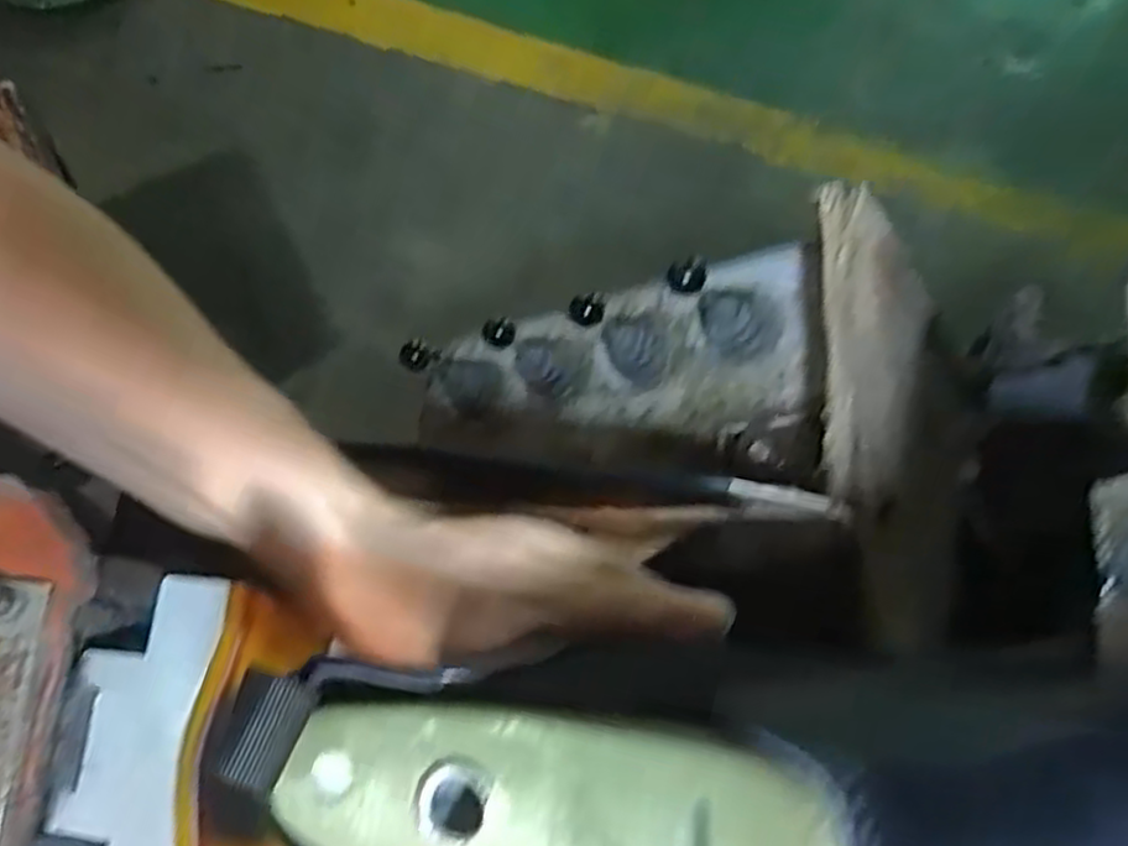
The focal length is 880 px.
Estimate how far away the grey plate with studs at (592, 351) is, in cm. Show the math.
Edges: (426, 404), (811, 332)
Physical span ≈ 26.2 cm
Span in the image = √((811 - 426)² + (404 - 332)²) = 392 px
Depth = focal length × physical span / span in the image = 880 × 26.2 / 392 = 58.8 cm
